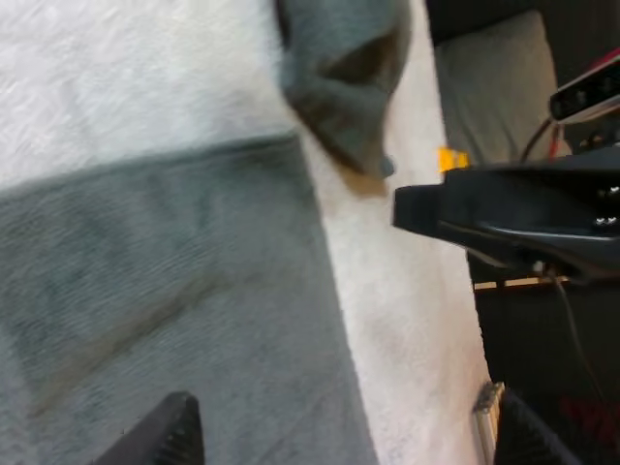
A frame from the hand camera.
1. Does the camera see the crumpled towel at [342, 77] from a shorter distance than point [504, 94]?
Yes
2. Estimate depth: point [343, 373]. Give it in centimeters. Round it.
38
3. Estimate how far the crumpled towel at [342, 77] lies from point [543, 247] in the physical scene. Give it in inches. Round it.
8
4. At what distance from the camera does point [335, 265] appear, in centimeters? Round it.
38
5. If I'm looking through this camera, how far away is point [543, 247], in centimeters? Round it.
22
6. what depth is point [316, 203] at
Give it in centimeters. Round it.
37
